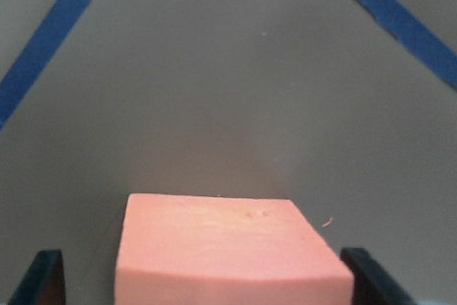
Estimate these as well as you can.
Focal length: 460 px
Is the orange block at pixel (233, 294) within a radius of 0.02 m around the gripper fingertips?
no

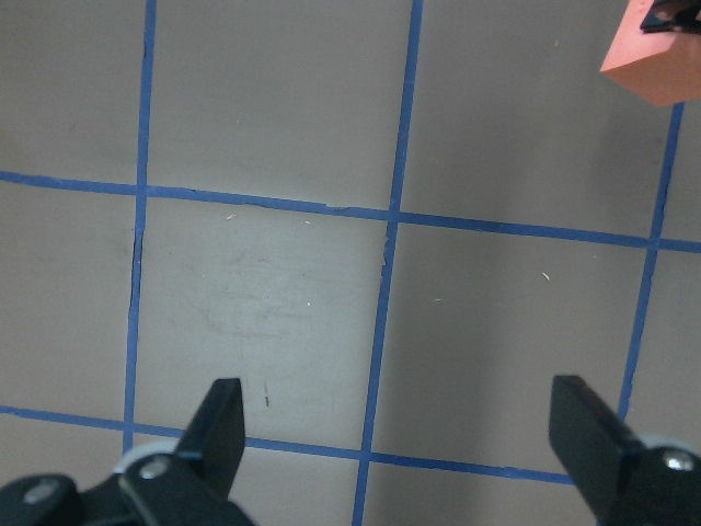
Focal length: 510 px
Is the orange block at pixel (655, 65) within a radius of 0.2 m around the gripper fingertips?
no

